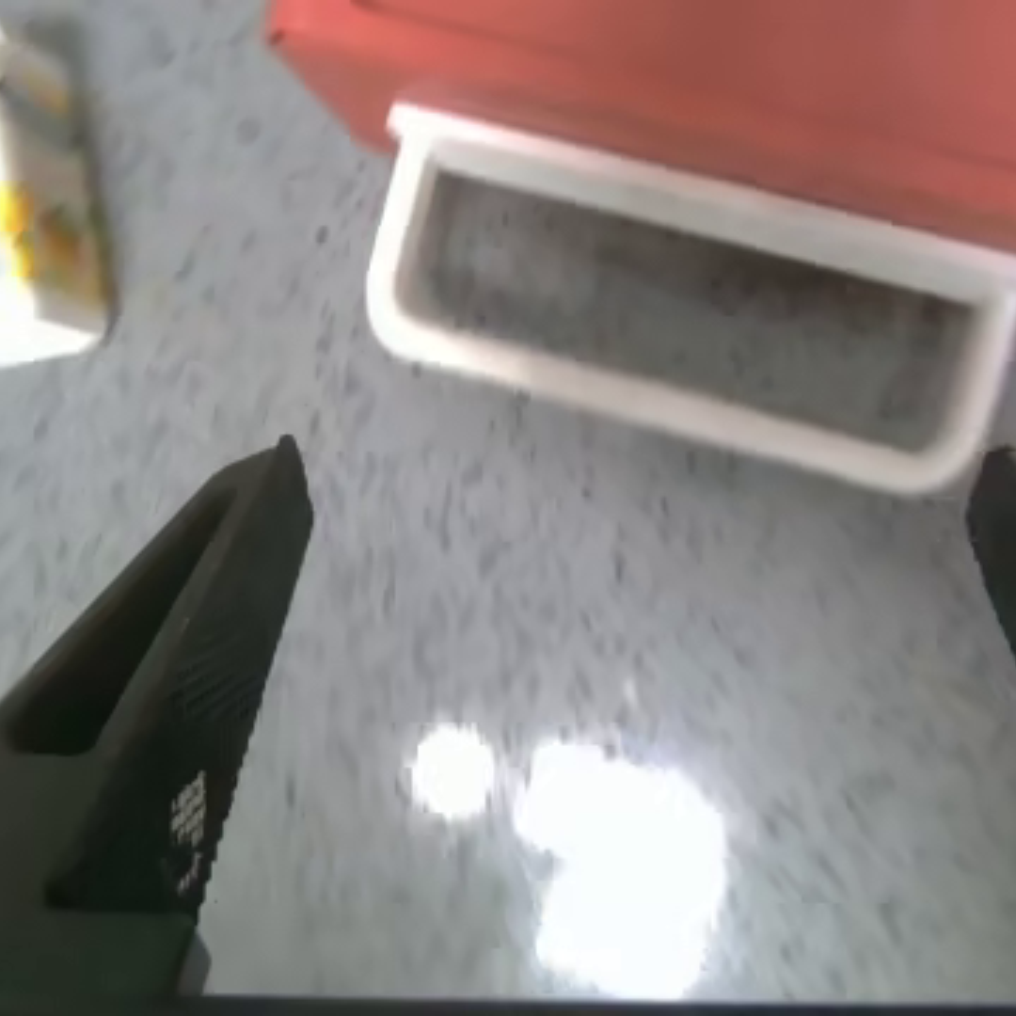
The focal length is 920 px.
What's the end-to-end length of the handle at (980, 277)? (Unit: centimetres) 15 centimetres
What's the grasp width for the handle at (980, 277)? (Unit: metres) 0.06 metres
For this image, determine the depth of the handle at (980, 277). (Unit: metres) 0.20 metres
